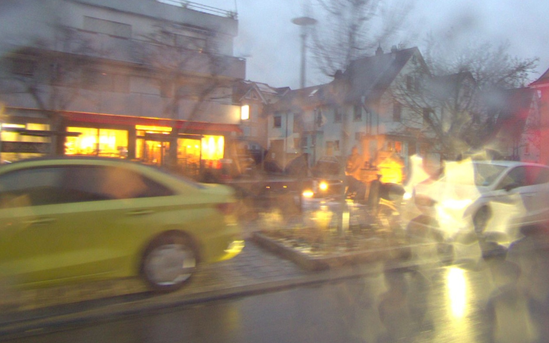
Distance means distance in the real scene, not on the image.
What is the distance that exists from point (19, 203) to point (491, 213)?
7361 millimetres

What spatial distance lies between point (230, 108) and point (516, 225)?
20.7 meters

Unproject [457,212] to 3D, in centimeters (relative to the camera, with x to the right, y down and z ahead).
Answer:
(330, 72, 753)

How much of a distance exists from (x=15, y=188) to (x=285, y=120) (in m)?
43.3

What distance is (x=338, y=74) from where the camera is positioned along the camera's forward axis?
22.1 feet

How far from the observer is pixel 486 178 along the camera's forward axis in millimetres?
7867

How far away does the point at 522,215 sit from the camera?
8224 mm

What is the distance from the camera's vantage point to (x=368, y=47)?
6811 millimetres

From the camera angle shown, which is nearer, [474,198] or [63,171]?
[63,171]

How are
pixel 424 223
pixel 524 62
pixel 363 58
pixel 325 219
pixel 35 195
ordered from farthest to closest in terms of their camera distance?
1. pixel 524 62
2. pixel 424 223
3. pixel 325 219
4. pixel 363 58
5. pixel 35 195

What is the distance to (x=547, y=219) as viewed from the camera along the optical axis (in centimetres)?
859

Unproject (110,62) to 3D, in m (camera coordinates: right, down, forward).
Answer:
(-8.98, -5.79, 24.47)

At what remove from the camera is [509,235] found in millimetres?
8074

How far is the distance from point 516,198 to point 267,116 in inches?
1694

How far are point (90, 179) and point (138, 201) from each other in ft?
1.70

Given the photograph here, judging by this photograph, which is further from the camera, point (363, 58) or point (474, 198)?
point (474, 198)

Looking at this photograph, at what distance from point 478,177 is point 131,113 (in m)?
20.0

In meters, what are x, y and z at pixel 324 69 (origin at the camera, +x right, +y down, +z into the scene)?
(0.87, -1.69, 7.33)

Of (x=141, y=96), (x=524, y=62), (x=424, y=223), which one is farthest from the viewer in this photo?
(x=141, y=96)

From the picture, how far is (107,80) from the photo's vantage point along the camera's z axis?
24719mm

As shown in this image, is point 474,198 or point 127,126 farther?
point 127,126

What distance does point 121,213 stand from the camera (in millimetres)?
4676

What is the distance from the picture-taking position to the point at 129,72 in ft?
82.8
